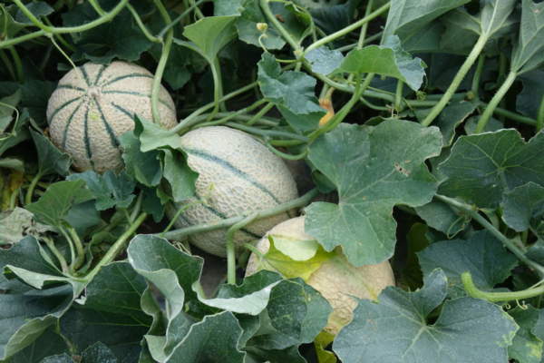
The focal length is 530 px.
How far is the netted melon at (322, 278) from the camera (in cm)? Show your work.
Endpoints: (272, 227), (374, 299)
Actual size ≈ 14.9 cm
Apparent size = √((374 - 272)² + (299 - 227)²) = 125 px
Depth = focal length × actual size / apparent size = 530 × 14.9 / 125 = 63.2 cm
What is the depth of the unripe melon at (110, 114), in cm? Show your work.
Endpoints: (46, 115), (176, 115)
Actual size ≈ 15.9 cm
Apparent size = 176 - 46 = 130 px
Depth = focal length × actual size / apparent size = 530 × 15.9 / 130 = 64.8 cm
